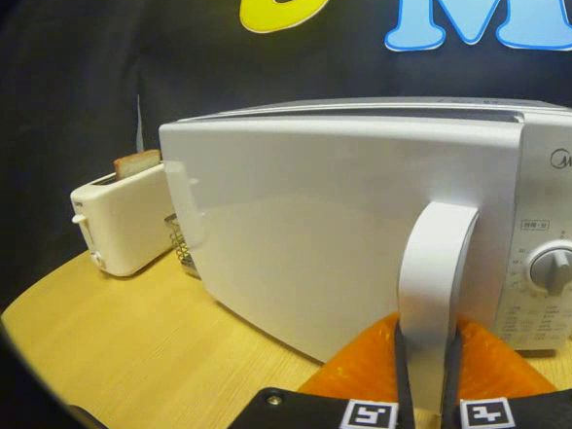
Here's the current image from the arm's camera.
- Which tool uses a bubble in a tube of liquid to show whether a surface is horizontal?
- A spirit level uses a bubble to show whether a surface is horizontal.
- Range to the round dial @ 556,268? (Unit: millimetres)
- About 145 millimetres.
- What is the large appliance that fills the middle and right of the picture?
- It is a white microwave oven.
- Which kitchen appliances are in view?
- A microwave and a toaster
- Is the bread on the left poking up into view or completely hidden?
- The bread is poking up into view.
